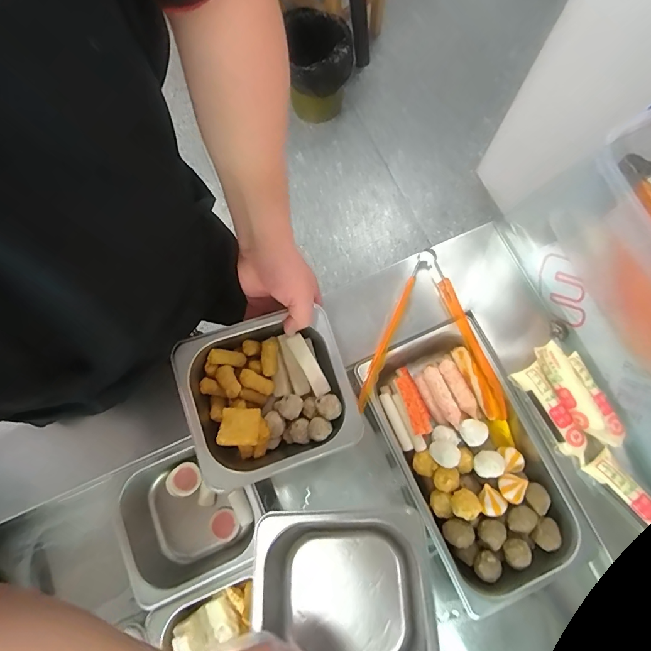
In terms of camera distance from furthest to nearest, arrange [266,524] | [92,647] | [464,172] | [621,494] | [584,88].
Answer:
[464,172]
[584,88]
[621,494]
[266,524]
[92,647]

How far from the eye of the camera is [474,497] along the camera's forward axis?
50.3cm

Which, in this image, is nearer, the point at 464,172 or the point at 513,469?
the point at 513,469

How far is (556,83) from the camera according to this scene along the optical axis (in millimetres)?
1151

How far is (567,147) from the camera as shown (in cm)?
121.7

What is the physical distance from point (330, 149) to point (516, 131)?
0.65 meters

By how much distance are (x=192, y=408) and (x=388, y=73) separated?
1738 millimetres

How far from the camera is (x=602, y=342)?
505mm

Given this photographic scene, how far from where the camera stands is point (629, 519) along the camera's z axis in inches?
18.29

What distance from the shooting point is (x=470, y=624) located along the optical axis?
1.682 feet

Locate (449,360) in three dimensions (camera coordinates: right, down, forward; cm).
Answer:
(17.3, 4.9, 55.1)

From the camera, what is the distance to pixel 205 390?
442mm

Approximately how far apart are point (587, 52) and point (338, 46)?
737 mm

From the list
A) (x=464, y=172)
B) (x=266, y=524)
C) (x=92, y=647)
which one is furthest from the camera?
(x=464, y=172)

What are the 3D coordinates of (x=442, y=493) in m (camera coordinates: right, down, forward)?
(0.155, 0.222, 0.522)

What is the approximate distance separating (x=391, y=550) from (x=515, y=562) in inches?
6.58

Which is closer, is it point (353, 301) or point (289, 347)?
point (289, 347)

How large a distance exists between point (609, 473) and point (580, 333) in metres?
0.17

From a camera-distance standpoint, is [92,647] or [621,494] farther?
[621,494]

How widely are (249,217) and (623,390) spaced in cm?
49.0

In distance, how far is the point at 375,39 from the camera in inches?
65.11

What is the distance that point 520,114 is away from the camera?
1.28 meters

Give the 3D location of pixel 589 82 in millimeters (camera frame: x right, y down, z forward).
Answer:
(717, -662, 1076)
